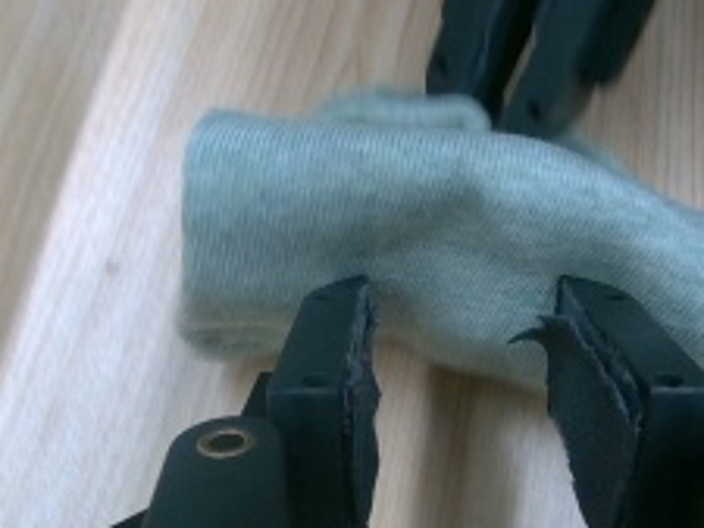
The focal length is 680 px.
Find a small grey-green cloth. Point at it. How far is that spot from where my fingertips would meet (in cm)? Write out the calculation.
Where the fingertips would meet: pixel (446, 314), depth ≈ 10.8 cm
Small grey-green cloth: pixel (380, 189), depth ≈ 8.8 cm
Ahead = object depth − fingertip depth = 8.8 − 10.8 = -2.0 cm
Right of the fingertips ≈ -0.9 cm
Down from the fingertips ≈ -1.6 cm
Total distance = √(ahead² + right² + down²) = √((-2.0)² + (-0.9)² + (-1.6)²) = 2.7 cm
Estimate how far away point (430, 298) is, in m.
0.099
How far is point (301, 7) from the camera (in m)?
0.159
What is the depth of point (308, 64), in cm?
15.4
